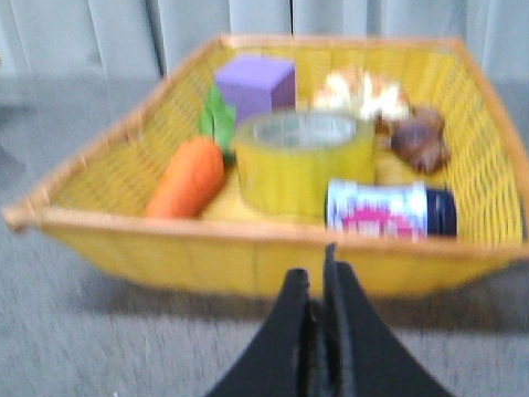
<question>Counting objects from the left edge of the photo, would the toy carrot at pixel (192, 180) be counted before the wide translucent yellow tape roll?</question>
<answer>yes</answer>
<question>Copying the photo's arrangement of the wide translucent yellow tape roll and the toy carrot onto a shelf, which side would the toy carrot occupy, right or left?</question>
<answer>left</answer>
